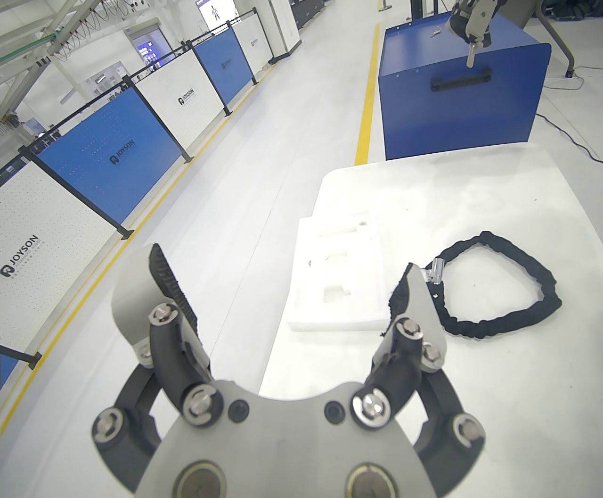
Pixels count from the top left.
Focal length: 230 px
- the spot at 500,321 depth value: 335 mm
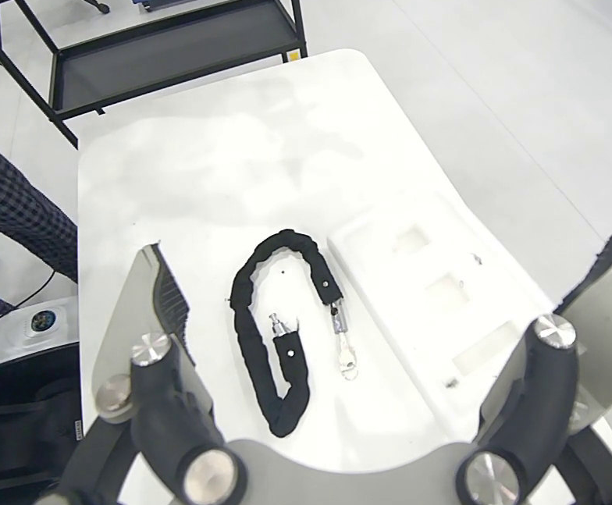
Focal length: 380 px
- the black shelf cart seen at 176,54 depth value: 1140 mm
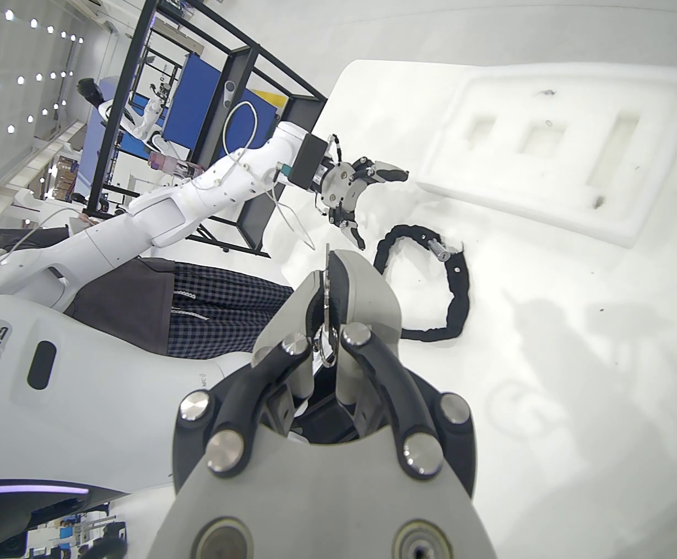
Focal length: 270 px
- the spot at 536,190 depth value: 338 mm
